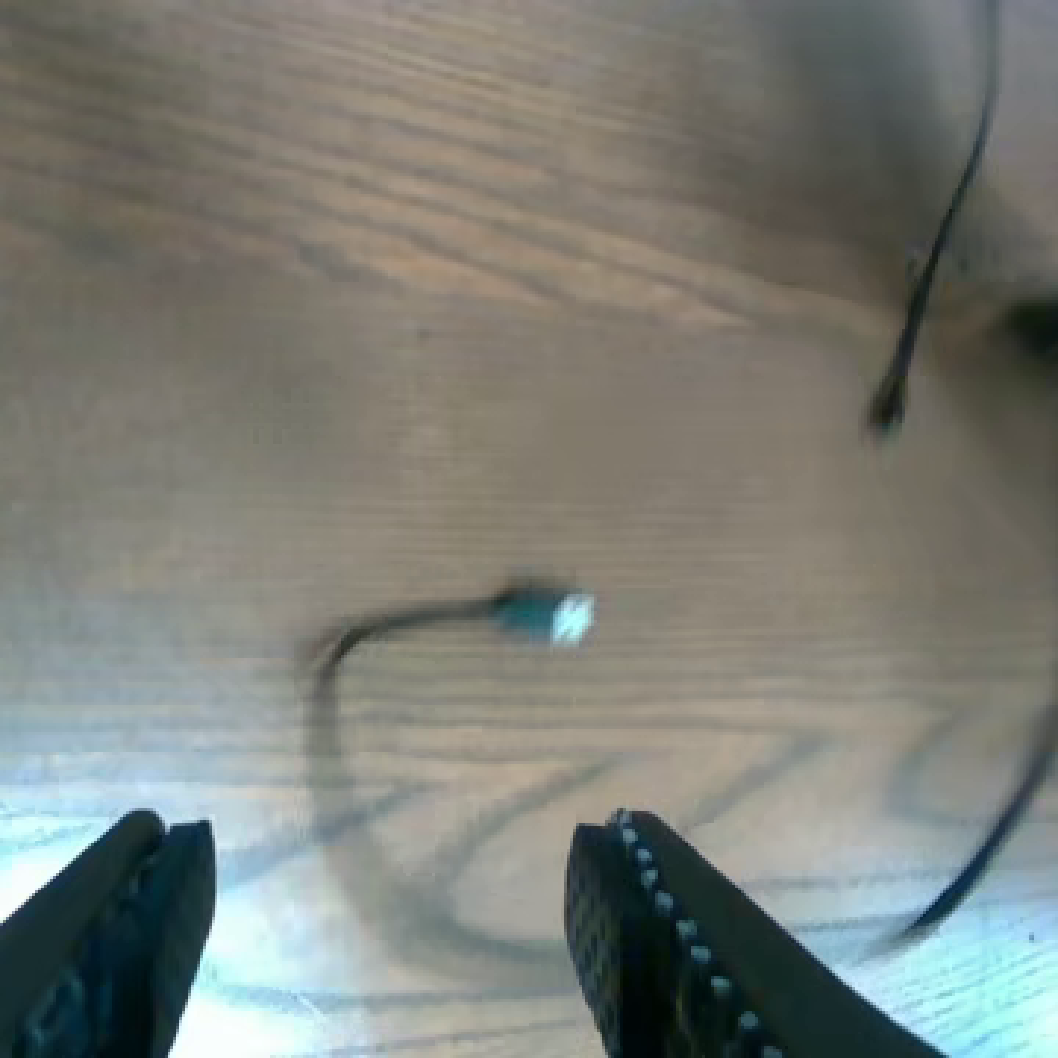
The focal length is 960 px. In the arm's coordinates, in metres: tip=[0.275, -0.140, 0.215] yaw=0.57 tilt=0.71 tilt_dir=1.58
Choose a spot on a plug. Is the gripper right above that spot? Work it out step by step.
Plug: pixel (542, 612)
Going straight down, the gripper lands at: (91, 716)
Error right in the image ~ 0.163 m
Error up in the image ~ 0.037 m
Image right, in the arm's axes = (cos(yaw), sin(yaw)) = (cos(0.57), sin(0.57)) = (0.842, 0.540)
Image up, in the arm's axes = (-sin(yaw), cos(yaw)) = (-0.540, 0.842)
Move = error right * image right + error up * image up = 0.163 * (0.842, 0.540) + 0.037 * (-0.540, 0.842) = (0.117, 0.119) m
Goal = tip + move = (0.275, -0.140) + (0.117, 0.119) = (0.392, -0.021) m
Length of the move = sqrt(0.117**2 + 0.119**2) = 0.167 m
Lined up (within 0.02 m)? 0.167 >= 0.02, so no
